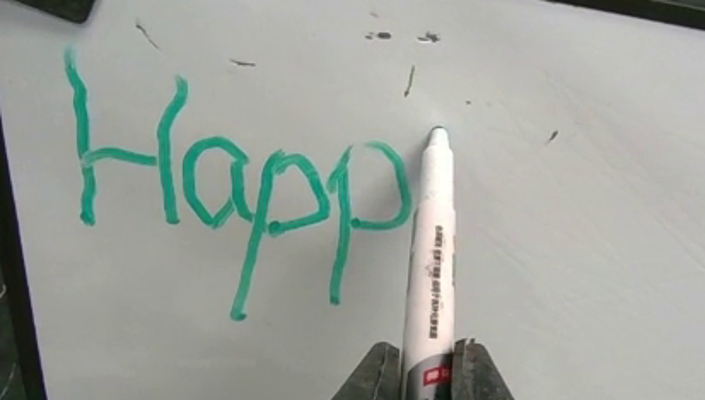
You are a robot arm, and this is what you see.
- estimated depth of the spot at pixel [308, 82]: 7 inches.
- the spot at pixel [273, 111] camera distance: 8 inches.
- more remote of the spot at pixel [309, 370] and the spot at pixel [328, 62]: The spot at pixel [309, 370].
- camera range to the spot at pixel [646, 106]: 7 inches.
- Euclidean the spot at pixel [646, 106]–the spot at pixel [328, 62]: 3 inches.
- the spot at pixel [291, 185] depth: 8 inches.
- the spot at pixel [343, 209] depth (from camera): 8 inches.
